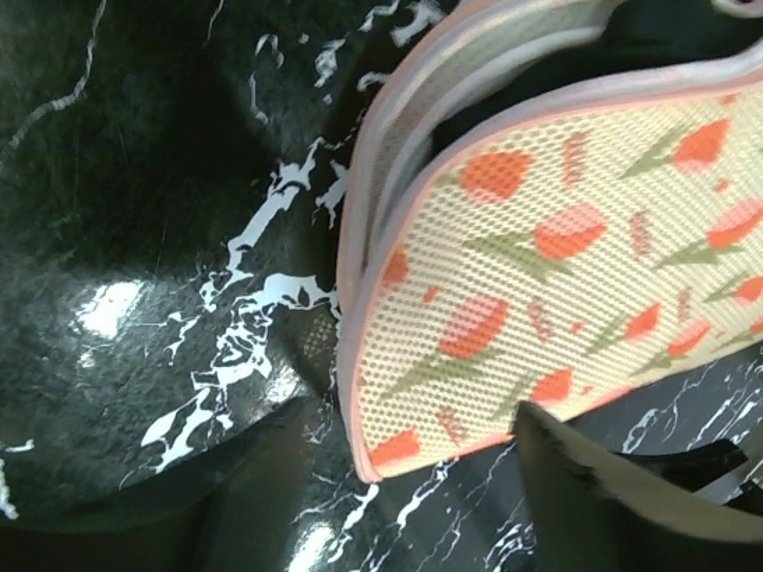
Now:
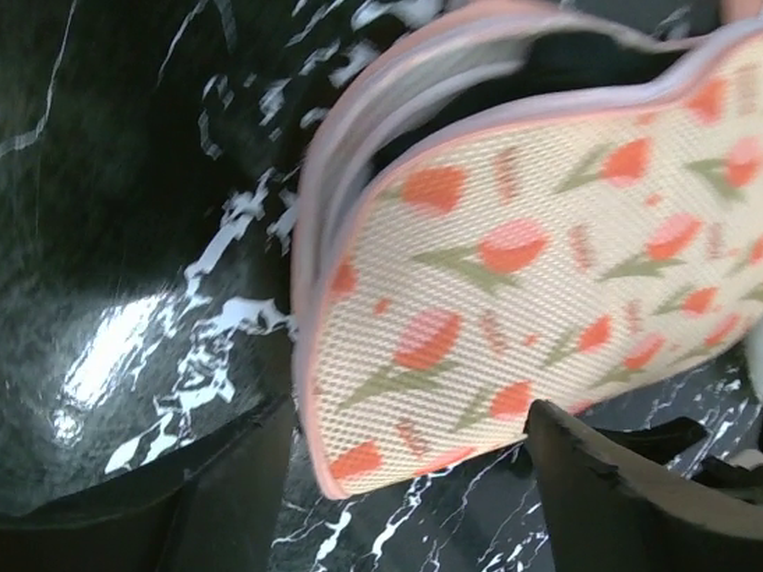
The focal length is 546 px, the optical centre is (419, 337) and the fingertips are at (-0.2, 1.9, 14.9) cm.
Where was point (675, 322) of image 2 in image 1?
[724, 310]
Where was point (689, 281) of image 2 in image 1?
[745, 268]
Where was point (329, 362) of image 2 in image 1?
[375, 353]
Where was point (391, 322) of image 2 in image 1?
[438, 311]
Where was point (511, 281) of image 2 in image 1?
[563, 267]
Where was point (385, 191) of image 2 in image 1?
[445, 175]
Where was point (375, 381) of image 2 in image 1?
[419, 370]
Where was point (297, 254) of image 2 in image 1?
[345, 232]
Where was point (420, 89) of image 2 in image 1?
[490, 57]
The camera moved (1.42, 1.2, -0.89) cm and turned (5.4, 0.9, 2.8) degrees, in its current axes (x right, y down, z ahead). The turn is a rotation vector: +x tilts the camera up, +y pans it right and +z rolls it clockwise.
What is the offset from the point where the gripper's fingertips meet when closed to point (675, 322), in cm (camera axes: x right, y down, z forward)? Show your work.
Same point in image 1: (724, 310)
Lens distortion: small
Corrected for the turn = (724, 310) rotated by (-5.4, -0.9, -2.8) degrees = (712, 347)
Parallax in x = 712 - 675 = 37 px
Pixels from centre = 712 - 419 = 293 px
Depth = (focal length * move right - pixels from centre * move ahead) / parallax = (546 * 1.42 - 293 * (-0.89)) / 37 = (775.32 - (-260.77)) / 37 = 1036.09 / 37 = 28.0 cm
Right of the camera = (x - centre x) * depth / focal length = (675 - 419) * 28.0 / 546 = 13.1 cm
Down from the camera = (y - centre y) * depth / focal length = (322 - 337) * 28.0 / 546 = -0.8 cm
Offset = (right, down, depth) - fingertips = (13.1, -0.8, 28.0) - (-0.2, 1.9, 14.9) = (13.3, -2.7, 13.1) cm
Would the fingertips close on that exact spot? no
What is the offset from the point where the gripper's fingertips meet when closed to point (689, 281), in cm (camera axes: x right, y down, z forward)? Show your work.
Same point in image 1: (745, 268)
Lens distortion: small
Corrected for the turn = (745, 268) rotated by (-5.4, -0.9, -2.8) degrees = (728, 305)
Parallax in x = 728 - 689 = 39 px
Pixels from centre = 728 - 419 = 309 px
Depth = (focal length * move right - pixels from centre * move ahead) / parallax = (546 * 1.42 - 309 * (-0.89)) / 39 = (775.32 - (-275.01)) / 39 = 1050.33 / 39 = 26.9 cm
Right of the camera: about 13.5 cm
Down from the camera: about -2.8 cm
Offset = (right, down, depth) - fingertips = (13.5, -2.8, 26.9) - (-0.2, 1.9, 14.9) = (13.7, -4.7, 12.0) cm
Would the fingertips close on that exact spot? no
